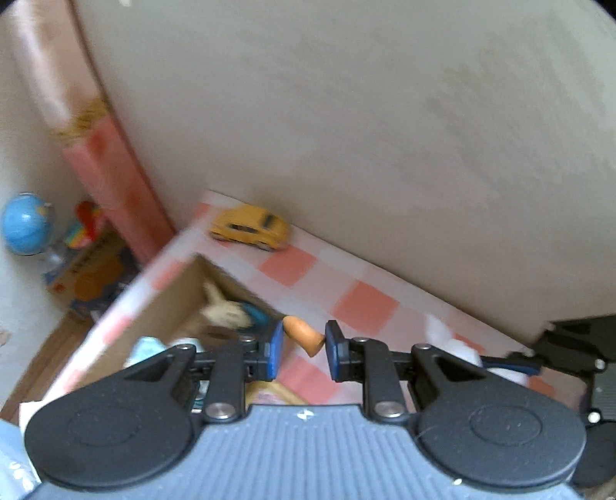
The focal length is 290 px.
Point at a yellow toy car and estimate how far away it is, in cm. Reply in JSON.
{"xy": [249, 224], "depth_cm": 35.9}
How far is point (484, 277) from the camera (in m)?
0.24
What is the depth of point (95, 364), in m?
0.23
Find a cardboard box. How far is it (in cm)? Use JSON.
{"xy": [172, 316], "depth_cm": 29.3}
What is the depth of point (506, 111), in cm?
13.4
